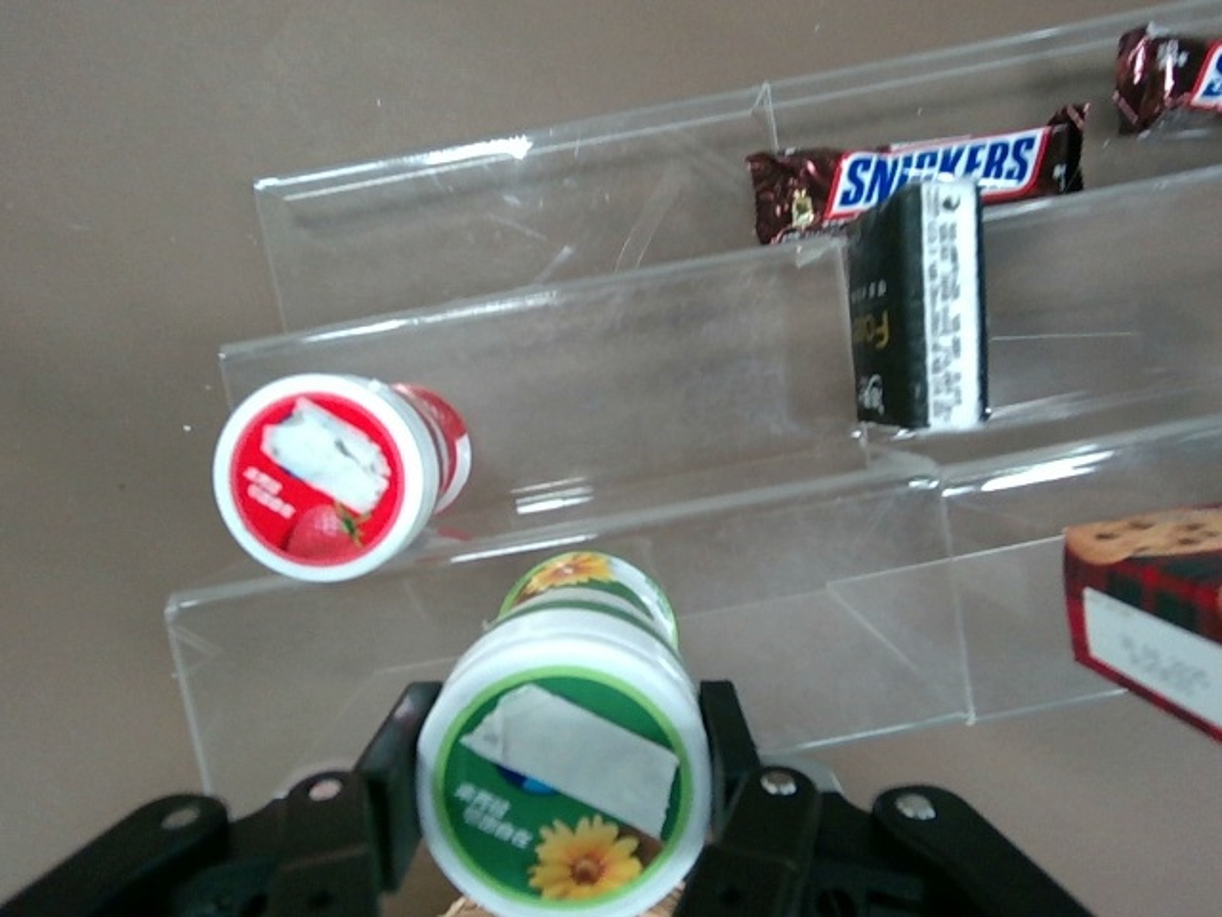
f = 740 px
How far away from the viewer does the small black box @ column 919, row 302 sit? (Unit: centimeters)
21.9 centimeters.

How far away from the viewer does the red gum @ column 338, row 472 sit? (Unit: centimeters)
18.7 centimeters.

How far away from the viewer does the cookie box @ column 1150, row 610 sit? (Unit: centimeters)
17.8 centimeters.

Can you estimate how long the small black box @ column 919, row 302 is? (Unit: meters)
0.073 meters.

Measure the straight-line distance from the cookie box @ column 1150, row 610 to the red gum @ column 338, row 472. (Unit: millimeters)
204 millimeters.

